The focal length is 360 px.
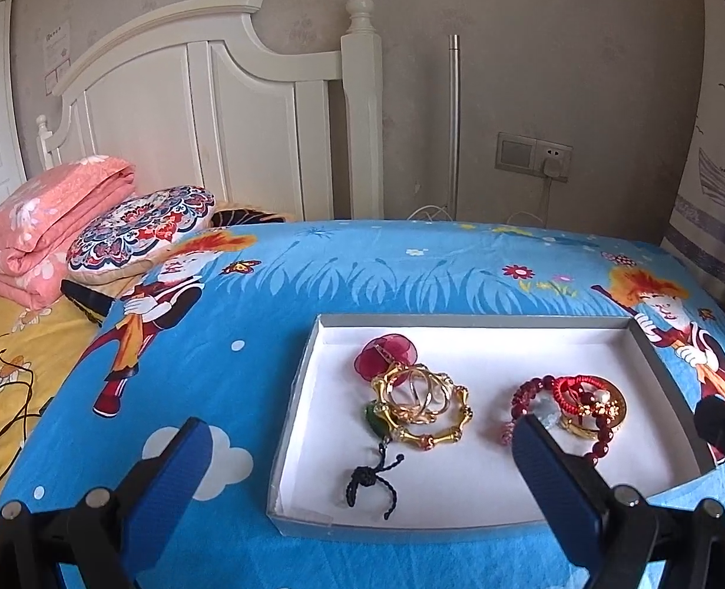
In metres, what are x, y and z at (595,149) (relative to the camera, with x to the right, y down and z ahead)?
(0.532, -0.343, 0.665)

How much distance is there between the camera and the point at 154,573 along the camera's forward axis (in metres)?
0.140

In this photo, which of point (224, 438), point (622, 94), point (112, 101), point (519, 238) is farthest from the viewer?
point (112, 101)

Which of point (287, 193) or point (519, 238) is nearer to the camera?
point (519, 238)

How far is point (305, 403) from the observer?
242 mm

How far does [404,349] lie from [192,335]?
0.206 meters

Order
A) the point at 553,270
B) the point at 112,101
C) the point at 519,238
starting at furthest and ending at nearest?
the point at 112,101 > the point at 519,238 > the point at 553,270

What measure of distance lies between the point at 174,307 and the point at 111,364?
0.099 meters

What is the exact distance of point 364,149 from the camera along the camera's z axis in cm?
77.6

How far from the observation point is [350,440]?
0.744 ft

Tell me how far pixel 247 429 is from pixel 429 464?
129 millimetres

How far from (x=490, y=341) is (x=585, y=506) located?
0.236 m

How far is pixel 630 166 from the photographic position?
25.53 inches

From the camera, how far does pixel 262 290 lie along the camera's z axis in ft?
1.262

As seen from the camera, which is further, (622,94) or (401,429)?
(622,94)

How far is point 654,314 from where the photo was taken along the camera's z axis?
0.328 metres

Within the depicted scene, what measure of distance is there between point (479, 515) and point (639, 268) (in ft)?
1.487

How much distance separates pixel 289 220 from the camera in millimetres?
877

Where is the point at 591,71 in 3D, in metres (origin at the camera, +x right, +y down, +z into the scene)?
(0.502, -0.505, 0.572)

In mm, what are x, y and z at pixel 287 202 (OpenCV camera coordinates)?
(-198, -245, 927)

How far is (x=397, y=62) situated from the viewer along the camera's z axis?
2.306 feet

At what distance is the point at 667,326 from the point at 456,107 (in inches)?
22.03

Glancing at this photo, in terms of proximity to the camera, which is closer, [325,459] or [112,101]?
[325,459]
